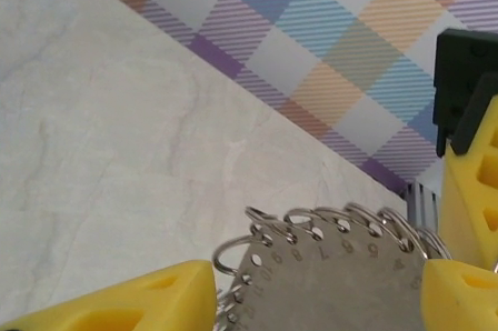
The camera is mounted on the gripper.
Question: up or down in the picture so the gripper points at the grey numbered plate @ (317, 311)
Answer: down

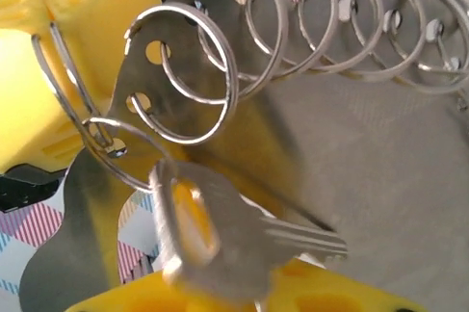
Question: up or down in the picture so the gripper points at the small key @ (265, 247)
Answer: up

